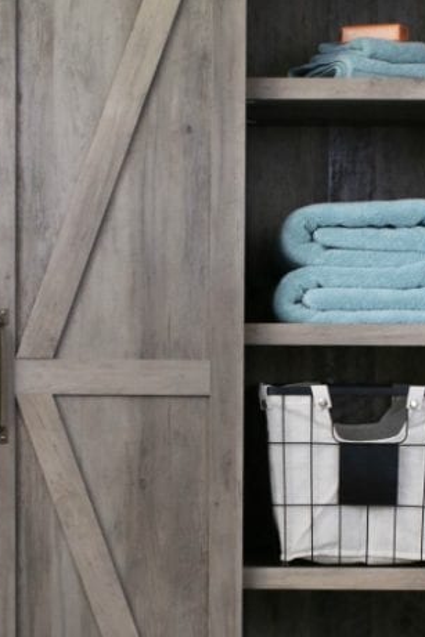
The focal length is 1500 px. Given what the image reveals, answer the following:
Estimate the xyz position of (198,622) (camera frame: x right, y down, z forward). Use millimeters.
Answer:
(-25, 555, 2707)

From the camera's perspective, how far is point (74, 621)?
2712 millimetres

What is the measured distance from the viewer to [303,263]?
281 cm

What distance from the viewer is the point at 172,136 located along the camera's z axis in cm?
273

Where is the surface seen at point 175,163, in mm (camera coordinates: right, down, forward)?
(-67, -277, 2729)

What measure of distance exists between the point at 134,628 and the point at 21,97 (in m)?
0.98

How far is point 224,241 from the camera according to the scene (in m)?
2.71

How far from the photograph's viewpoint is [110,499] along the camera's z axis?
2717 millimetres

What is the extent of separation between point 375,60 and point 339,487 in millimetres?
791

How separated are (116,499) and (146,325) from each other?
0.32 meters

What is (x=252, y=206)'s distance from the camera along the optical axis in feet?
10.5

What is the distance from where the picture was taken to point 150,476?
272 centimetres

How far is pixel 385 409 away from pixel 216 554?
0.44 metres

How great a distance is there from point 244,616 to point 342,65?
118cm

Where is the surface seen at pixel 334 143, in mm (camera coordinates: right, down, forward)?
(255, -366, 3171)

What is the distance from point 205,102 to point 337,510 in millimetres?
783

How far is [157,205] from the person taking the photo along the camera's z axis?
2.73 metres

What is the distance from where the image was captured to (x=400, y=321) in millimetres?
2764
